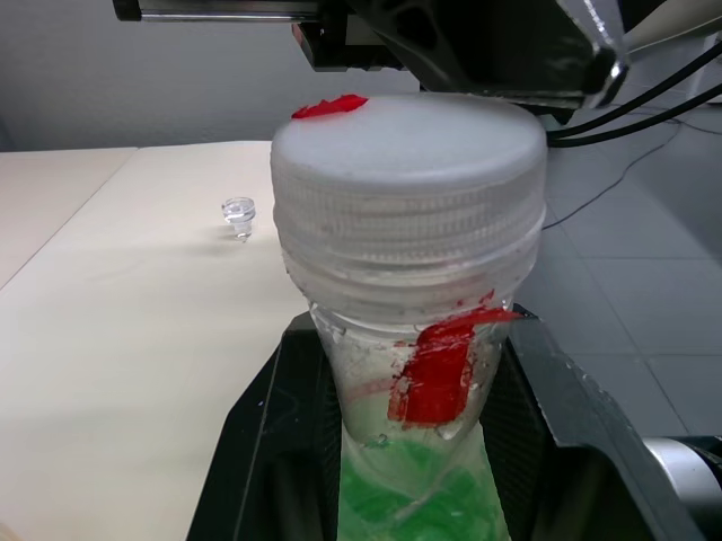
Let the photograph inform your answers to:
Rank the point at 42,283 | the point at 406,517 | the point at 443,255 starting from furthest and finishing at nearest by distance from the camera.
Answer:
1. the point at 42,283
2. the point at 406,517
3. the point at 443,255

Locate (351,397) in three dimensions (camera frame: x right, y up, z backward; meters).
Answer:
(-0.002, -0.020, -0.069)

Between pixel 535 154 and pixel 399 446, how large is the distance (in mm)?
50

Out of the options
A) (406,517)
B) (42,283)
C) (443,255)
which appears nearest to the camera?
(443,255)

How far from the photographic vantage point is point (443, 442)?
2.83 inches

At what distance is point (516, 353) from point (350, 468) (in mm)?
38

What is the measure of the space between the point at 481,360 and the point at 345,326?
2.0 cm

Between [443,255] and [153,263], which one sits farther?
[153,263]

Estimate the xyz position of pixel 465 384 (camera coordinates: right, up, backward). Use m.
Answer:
(0.015, -0.017, -0.065)

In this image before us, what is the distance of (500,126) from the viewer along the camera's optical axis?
6.1 cm

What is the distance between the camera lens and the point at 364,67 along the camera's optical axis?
0.416ft

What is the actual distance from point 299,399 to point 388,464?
2.6 centimetres

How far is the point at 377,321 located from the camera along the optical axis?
0.059 meters

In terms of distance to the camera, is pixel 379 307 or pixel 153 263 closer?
pixel 379 307

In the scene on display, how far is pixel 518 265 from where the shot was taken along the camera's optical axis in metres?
0.060

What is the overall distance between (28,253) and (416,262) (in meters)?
0.465

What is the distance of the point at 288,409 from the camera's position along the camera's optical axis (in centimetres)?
6.0

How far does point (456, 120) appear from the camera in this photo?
63mm

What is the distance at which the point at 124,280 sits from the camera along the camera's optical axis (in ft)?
1.184

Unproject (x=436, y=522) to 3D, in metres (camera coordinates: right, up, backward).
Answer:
(0.015, -0.052, -0.090)

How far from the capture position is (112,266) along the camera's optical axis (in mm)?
377

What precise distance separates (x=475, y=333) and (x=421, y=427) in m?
0.019

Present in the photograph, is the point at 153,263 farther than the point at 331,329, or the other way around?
the point at 153,263
